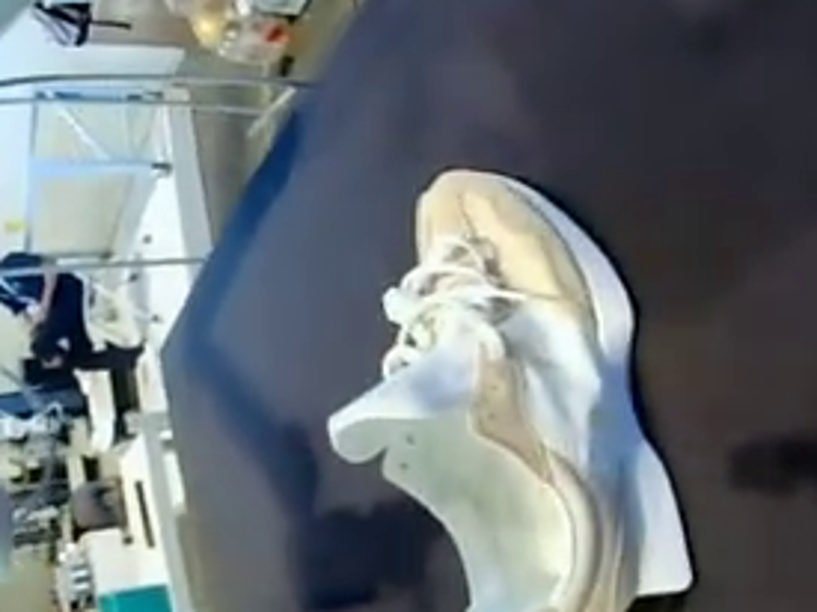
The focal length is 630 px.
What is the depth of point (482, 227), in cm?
33.4
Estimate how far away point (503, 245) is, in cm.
32.4
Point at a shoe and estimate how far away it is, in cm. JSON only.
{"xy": [497, 420], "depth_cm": 27.7}
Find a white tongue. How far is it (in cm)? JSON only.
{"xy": [429, 387], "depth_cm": 27.5}
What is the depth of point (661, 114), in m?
0.280
